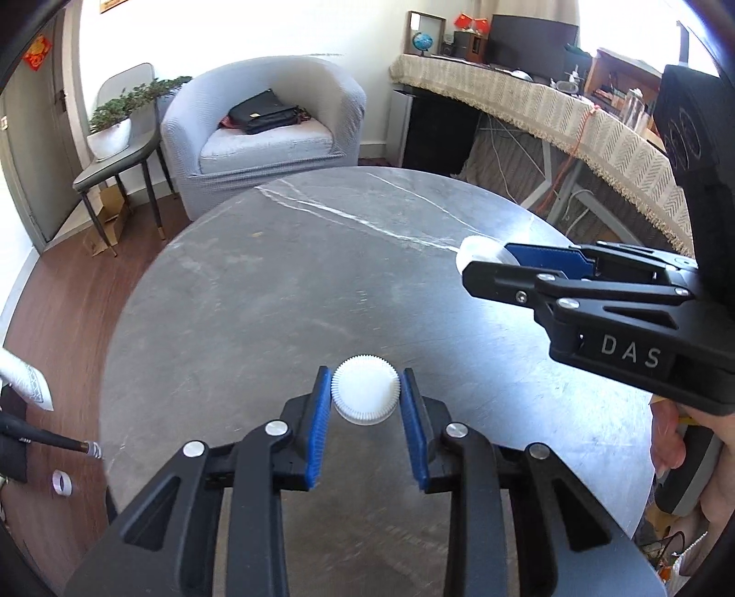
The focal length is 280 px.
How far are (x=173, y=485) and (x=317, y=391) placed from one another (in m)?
0.063

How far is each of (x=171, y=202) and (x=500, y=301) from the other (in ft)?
5.380

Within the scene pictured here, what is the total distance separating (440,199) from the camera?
0.964 feet

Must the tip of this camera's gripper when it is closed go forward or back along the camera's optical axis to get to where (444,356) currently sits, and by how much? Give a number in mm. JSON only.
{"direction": "forward", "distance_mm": 39}

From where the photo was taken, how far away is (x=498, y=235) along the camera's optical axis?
0.262 meters

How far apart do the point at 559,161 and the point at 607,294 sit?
1.104 meters

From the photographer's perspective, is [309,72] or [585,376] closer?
[585,376]

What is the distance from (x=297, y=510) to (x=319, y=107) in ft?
3.890

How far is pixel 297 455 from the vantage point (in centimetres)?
7.0

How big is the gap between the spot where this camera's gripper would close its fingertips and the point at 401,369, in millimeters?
38

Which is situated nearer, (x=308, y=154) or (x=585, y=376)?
(x=585, y=376)

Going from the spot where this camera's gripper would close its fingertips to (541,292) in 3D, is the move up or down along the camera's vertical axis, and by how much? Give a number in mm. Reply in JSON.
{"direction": "up", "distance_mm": 39}

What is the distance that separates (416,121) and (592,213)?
0.953 meters

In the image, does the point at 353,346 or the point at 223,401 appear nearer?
the point at 223,401

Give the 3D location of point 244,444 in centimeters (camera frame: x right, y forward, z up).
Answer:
(-3.4, 6.8, -4.0)

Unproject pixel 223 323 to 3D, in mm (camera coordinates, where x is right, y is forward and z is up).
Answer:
(-93, 170, -13)

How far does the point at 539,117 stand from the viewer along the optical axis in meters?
0.604

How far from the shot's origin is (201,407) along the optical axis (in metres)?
0.133

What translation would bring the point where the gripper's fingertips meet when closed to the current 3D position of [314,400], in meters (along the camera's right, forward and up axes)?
(-0.018, -0.035, 0.001)

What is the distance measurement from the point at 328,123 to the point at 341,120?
0.317ft

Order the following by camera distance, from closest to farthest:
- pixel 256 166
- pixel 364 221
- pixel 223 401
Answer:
pixel 223 401 < pixel 364 221 < pixel 256 166

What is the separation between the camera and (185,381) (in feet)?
0.464

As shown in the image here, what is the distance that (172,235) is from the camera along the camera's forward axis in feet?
3.329

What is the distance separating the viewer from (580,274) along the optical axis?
11.9 cm

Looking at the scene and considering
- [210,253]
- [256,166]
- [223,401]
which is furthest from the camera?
[256,166]

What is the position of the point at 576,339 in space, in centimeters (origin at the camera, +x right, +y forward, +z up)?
(6.3, 6.6, -1.0)

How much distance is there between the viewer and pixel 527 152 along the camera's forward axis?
1.101 metres
